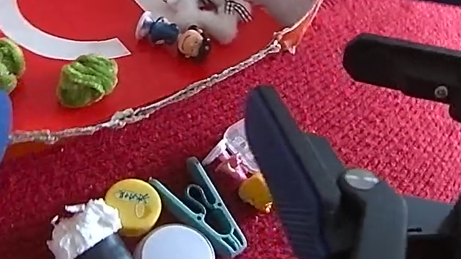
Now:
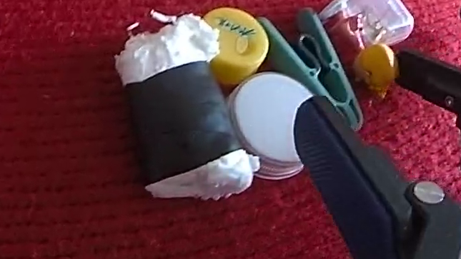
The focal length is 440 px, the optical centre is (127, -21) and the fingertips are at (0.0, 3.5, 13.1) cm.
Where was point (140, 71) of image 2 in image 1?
[66, 255]
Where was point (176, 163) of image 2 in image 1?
out of view
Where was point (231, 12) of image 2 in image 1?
[128, 183]
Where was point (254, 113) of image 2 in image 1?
out of view
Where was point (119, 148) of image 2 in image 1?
out of view
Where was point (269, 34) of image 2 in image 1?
[160, 194]
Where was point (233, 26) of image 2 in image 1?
[130, 195]
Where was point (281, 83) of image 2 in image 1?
[175, 231]
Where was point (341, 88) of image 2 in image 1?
[225, 222]
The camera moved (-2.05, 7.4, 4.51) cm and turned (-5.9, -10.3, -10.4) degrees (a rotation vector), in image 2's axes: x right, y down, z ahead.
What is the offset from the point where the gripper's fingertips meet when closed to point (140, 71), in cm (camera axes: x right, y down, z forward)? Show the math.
In image 1: (66, 255)
Lens distortion: too large to triangulate
Depth by eye ≈ 14.4 cm
Right of the camera = (x − centre x) × depth / focal length = (140 − 127) × 14.4 / 440 = 0.4 cm
Down from the camera = (y − centre y) × depth / focal length = (71 − (-21)) × 14.4 / 440 = 3.0 cm
Offset = (right, down, depth) − fingertips = (0.4, 3.0, 14.4) − (0.0, 3.5, 13.1) = (0.4, -0.5, 1.3) cm
Would closing now pinch that exact spot? maybe
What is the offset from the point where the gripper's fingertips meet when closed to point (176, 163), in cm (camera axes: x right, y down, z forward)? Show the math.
In image 1: out of view, so can't triangulate
Depth by eye ≈ 12.5 cm
Right of the camera ≈ 1.5 cm
Down from the camera ≈ 5.6 cm
Offset = (right, down, depth) − fingertips = (1.5, 5.6, 12.5) − (0.0, 3.5, 13.1) = (1.5, 2.1, -0.6) cm
Would closing now pinch that exact spot? no
